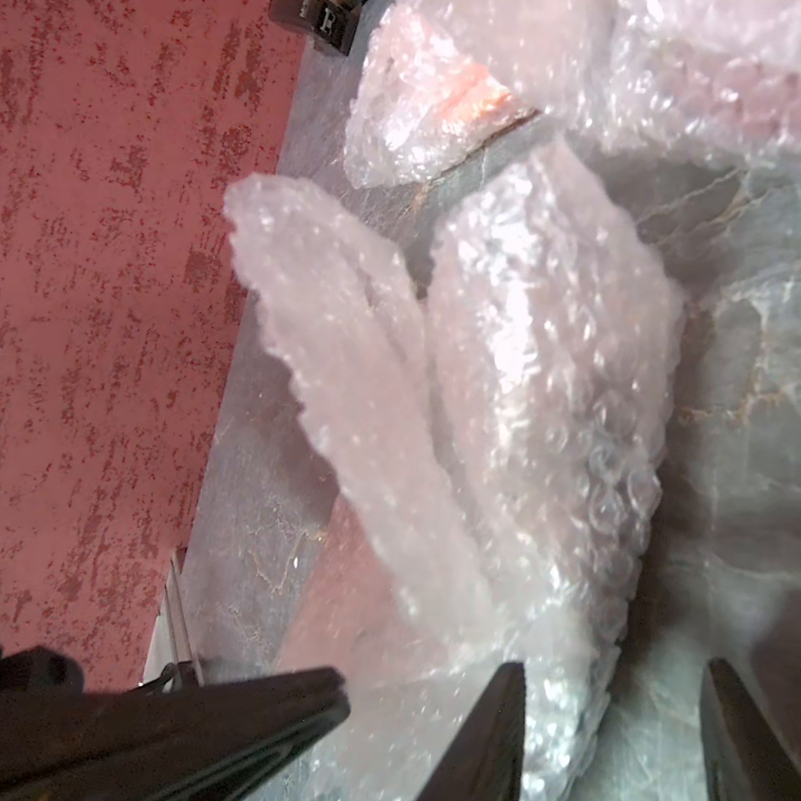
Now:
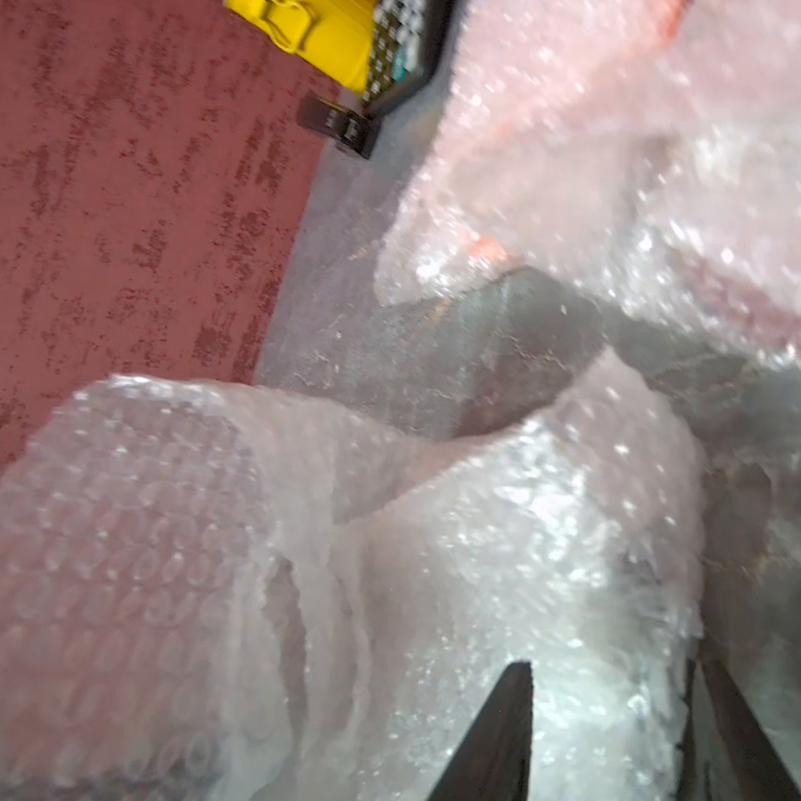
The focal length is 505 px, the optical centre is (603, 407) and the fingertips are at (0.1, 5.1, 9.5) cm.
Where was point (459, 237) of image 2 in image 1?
[428, 94]
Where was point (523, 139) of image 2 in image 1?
out of view
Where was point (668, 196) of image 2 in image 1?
out of view
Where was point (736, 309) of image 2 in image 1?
[723, 100]
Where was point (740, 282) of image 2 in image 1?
[726, 56]
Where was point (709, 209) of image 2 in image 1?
out of view
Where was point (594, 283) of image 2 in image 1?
[568, 111]
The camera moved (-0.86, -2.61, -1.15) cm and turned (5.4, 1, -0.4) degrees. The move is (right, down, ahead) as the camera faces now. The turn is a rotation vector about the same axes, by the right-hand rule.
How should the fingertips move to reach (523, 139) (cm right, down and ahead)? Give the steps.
Match in image 1: out of view, so can't triangulate
Estimated depth ≈ 17.9 cm
Right of the camera ≈ -2.8 cm
Down from the camera ≈ -8.9 cm
From the fingertips = (right, down, depth) - fingertips = (-2.8, -8.9, 17.9) - (0.1, 5.1, 9.5) = (-2.9, -14.0, 8.4) cm
Would the fingertips close on that exact spot? no
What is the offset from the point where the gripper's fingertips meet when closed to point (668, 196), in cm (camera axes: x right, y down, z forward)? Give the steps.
Match in image 1: out of view, so can't triangulate
Estimated depth ≈ 12.5 cm
Right of the camera ≈ 1.6 cm
Down from the camera ≈ -4.9 cm
From the fingertips = (right, down, depth) - fingertips = (1.6, -4.9, 12.5) - (0.1, 5.1, 9.5) = (1.5, -10.0, 3.0) cm
Would the fingertips close on that exact spot? no
